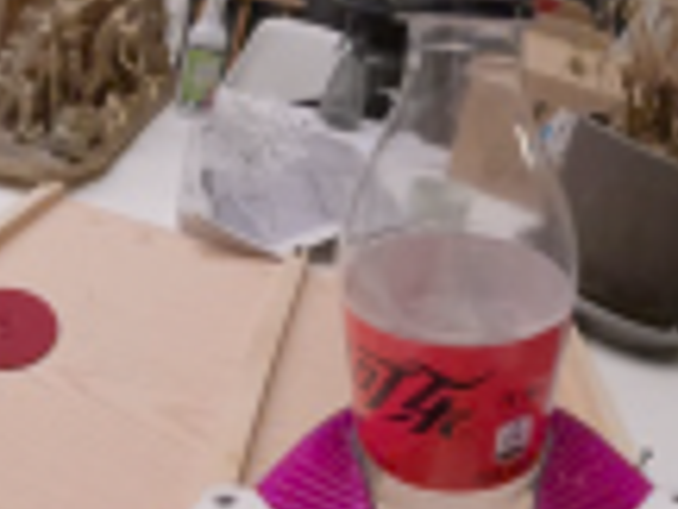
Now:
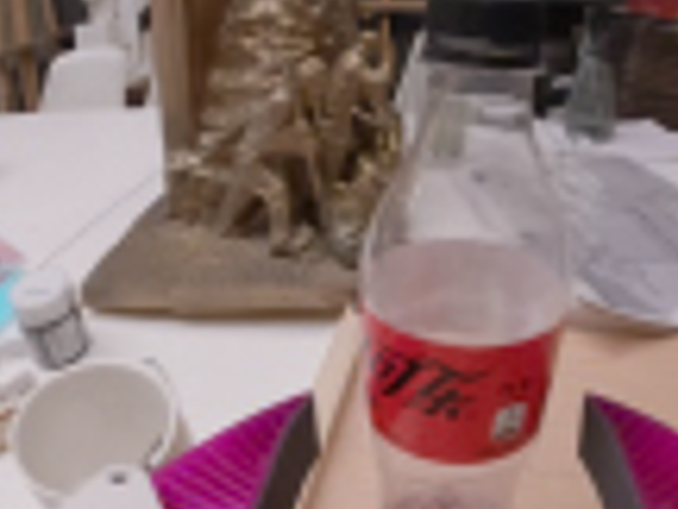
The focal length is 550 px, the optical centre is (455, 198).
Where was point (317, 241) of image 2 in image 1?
[43, 136]
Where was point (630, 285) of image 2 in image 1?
[256, 220]
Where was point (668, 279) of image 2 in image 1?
[289, 222]
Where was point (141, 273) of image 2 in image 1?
out of view
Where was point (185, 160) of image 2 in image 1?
out of view
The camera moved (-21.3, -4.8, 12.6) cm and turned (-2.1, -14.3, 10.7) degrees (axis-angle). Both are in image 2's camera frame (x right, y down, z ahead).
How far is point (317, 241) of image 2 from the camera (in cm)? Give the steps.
Match in image 1: (43, 136)
Lens distortion: too large to triangulate
Depth ≈ 44.7 cm
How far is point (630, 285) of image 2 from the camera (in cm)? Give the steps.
Match in image 1: (256, 220)
Lens distortion: too large to triangulate
Depth ≈ 45.6 cm
